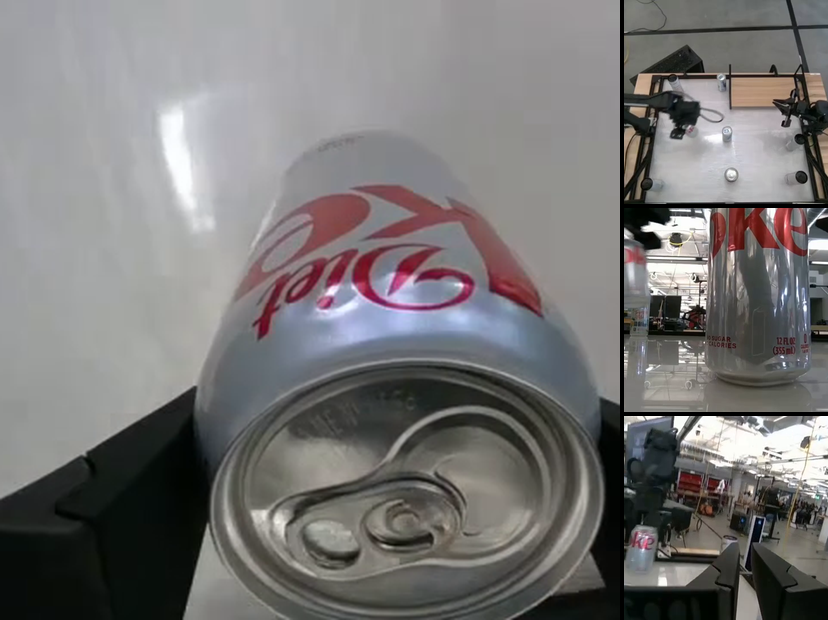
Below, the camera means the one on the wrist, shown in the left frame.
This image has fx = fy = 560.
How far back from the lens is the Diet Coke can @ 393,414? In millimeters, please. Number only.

81

